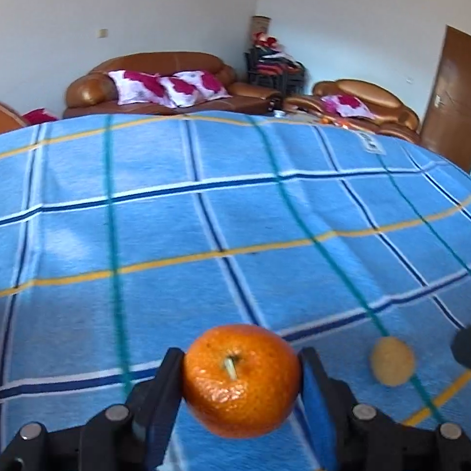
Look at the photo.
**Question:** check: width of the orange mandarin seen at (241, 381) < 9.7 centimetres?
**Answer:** yes

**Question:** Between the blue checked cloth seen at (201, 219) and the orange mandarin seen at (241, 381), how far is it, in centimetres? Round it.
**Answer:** 17 centimetres

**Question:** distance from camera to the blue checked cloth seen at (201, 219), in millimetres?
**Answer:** 236 millimetres

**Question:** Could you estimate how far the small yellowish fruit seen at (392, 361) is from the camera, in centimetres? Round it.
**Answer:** 15 centimetres

